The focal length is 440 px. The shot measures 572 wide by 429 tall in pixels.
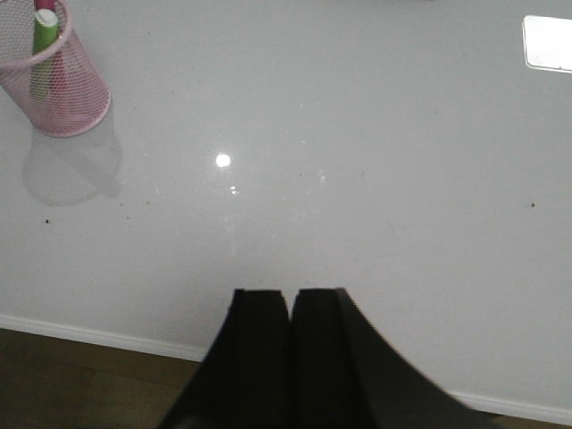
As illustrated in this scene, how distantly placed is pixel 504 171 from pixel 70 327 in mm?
400

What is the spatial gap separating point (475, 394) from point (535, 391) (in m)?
0.044

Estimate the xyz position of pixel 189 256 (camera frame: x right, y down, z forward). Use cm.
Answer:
(-8.1, 4.5, 37.9)

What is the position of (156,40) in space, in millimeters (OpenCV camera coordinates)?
(-141, -182, 494)

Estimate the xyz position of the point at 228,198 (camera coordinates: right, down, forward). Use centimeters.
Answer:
(-5.0, -0.5, 40.3)

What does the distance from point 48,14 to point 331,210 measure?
0.279 metres

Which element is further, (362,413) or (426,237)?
(426,237)

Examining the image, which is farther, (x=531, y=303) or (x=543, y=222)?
(x=543, y=222)

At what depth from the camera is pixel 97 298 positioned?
365 millimetres

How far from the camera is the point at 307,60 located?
0.476 metres

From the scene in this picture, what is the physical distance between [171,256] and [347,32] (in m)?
0.311

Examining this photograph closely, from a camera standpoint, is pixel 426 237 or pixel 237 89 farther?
pixel 237 89

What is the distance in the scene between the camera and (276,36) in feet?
1.618

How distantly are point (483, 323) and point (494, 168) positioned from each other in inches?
5.76

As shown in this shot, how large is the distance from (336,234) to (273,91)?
0.562ft

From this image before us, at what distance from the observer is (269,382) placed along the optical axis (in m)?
0.078

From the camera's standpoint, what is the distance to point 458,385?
329 millimetres

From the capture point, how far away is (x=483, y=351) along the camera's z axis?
0.339 metres

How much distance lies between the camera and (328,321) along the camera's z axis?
0.099m

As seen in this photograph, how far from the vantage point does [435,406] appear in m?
0.069

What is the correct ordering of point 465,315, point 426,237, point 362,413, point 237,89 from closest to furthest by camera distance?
point 362,413
point 465,315
point 426,237
point 237,89

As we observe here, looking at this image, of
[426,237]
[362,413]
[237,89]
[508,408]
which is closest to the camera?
[362,413]

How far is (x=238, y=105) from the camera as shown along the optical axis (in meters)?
0.451
